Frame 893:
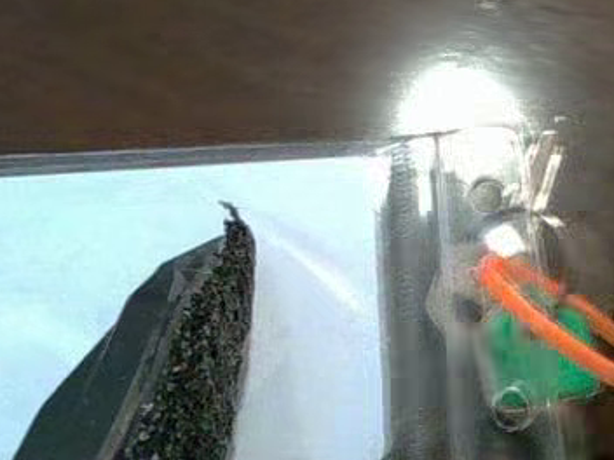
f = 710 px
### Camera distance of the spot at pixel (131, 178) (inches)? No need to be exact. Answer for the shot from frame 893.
Roughly 5 in from the viewpoint.

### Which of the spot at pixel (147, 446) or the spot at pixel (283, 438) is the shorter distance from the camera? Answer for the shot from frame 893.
Should be the spot at pixel (147, 446).

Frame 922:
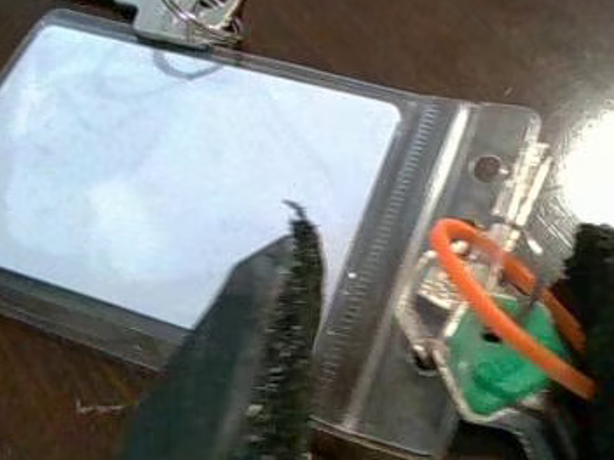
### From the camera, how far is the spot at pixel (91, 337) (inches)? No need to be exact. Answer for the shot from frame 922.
5 in from the camera.

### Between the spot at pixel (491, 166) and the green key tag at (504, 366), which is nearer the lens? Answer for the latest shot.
The green key tag at (504, 366) is closer.

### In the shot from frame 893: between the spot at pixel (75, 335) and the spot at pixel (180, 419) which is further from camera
It's the spot at pixel (75, 335).

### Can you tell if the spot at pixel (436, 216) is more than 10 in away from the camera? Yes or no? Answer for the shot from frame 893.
no

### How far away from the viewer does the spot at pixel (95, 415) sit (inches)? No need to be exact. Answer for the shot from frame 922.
Maybe 5 in.

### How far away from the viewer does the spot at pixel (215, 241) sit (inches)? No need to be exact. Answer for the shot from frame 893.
Estimated at 4 in.

